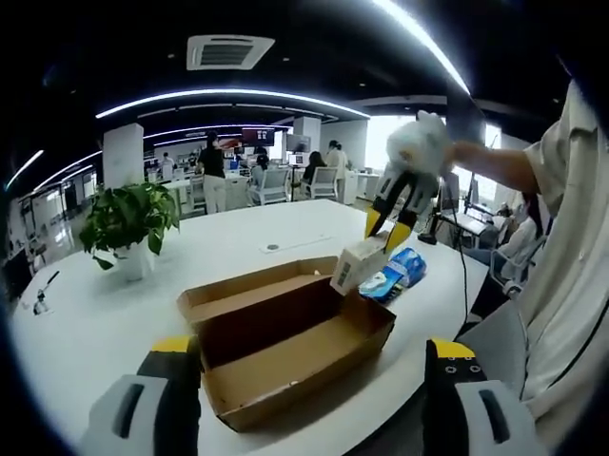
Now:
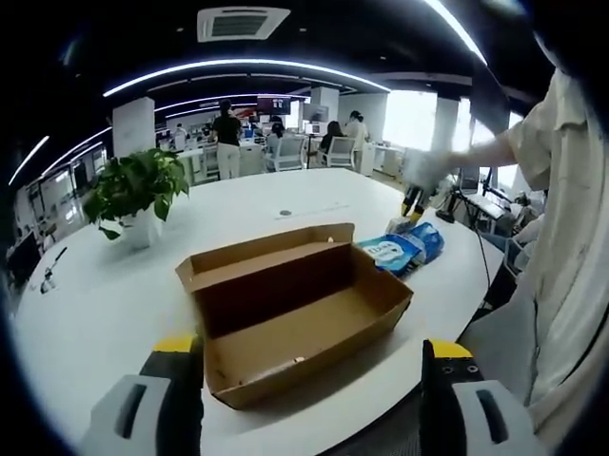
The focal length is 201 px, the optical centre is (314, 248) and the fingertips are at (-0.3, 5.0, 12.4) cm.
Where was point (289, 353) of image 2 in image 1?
[284, 378]
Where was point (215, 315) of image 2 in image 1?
[213, 347]
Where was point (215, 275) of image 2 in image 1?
[210, 309]
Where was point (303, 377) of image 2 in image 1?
[298, 398]
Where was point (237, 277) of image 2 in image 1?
[232, 311]
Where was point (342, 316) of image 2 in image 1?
[331, 342]
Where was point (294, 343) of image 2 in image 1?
[288, 368]
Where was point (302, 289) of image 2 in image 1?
[292, 319]
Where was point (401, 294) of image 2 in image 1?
[385, 319]
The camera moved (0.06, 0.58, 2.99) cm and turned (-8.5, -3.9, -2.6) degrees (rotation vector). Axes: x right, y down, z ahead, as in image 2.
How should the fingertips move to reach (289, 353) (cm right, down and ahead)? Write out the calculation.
Same point in image 1: (284, 378)
Lens distortion: too large to triangulate
Estimated depth: about 27.0 cm
Right of the camera: about -3.7 cm
Down from the camera: about 15.8 cm
Offset = (right, down, depth) - fingertips = (-3.7, 15.8, 27.0) - (-0.3, 5.0, 12.4) = (-3.4, 10.8, 14.6) cm
Is that point where the fingertips would close? no
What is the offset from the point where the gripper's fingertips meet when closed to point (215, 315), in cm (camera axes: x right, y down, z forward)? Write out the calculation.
Same point in image 1: (213, 347)
Lens distortion: too large to triangulate
Estimated depth: about 27.5 cm
Right of the camera: about -15.4 cm
Down from the camera: about 10.6 cm
Offset = (right, down, depth) - fingertips = (-15.4, 10.6, 27.5) - (-0.3, 5.0, 12.4) = (-15.1, 5.6, 15.1) cm
Is that point where the fingertips would close? no
